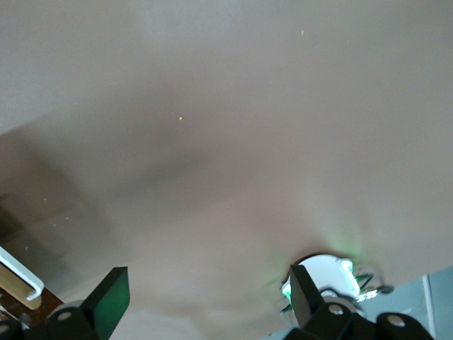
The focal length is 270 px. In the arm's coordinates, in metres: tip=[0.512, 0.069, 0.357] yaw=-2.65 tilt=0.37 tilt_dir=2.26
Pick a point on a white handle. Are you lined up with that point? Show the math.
White handle: at (18, 273)
Where the gripper would land: (204, 112)
Offset right in the picture ≈ -0.298 m
Offset up in the picture ≈ -0.200 m
Picture right, in the arm's axes = (cos(yaw), sin(yaw)) = (cos(-2.65), sin(-2.65)) = (-0.882, -0.472)
Picture up, in the arm's axes = (-sin(yaw), cos(yaw)) = (0.472, -0.882)
Move = offset right · picture right + offset up · picture up = -0.298 · (-0.882, -0.472) + (-0.200) · (0.472, -0.882) = (0.168, 0.317) m
Goal = tip + move = (0.512, 0.069) + (0.168, 0.317) = (0.680, 0.386) m
Length of the move = √(0.168² + 0.317²) = 0.359 m
Lined up (within 0.02 m)? 0.359 ≥ 0.02, so no
